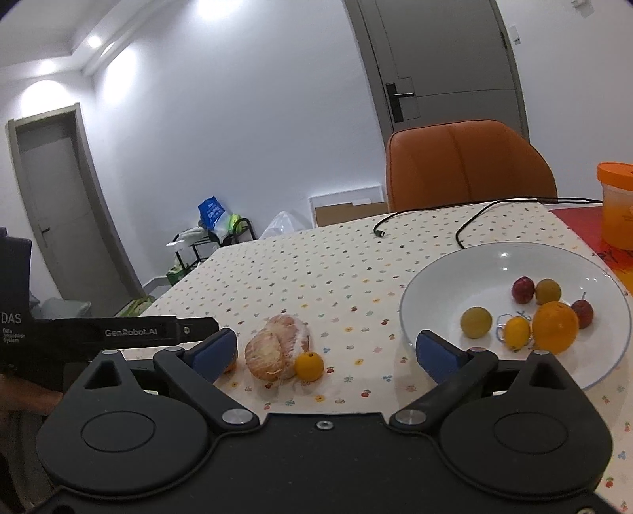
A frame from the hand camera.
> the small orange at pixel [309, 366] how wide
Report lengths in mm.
26 millimetres
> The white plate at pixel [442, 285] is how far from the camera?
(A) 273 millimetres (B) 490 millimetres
A
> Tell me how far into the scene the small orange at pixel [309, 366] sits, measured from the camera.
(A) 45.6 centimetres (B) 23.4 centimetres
B
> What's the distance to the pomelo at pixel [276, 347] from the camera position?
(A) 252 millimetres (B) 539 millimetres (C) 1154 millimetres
A
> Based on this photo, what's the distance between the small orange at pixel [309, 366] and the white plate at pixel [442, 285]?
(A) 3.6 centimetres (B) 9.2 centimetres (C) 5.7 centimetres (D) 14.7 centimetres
D
